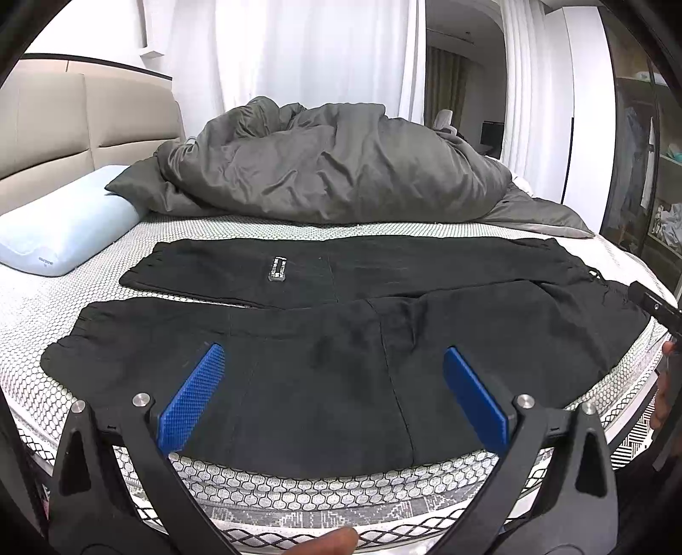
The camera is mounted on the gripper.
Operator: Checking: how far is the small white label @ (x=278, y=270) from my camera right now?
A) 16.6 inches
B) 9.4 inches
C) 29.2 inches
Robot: A
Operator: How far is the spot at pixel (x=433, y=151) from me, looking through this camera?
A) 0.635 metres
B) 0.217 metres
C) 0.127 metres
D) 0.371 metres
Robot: A
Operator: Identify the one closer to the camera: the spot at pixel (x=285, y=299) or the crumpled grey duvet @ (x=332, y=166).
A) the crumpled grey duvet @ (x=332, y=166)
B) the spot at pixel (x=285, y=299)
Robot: B
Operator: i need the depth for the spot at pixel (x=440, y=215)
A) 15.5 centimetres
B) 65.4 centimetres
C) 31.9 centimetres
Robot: B
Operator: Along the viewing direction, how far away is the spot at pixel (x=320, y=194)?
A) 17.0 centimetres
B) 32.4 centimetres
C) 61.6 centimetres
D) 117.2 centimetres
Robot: C
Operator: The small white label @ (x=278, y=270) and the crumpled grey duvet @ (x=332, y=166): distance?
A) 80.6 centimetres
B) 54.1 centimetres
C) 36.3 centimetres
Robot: C
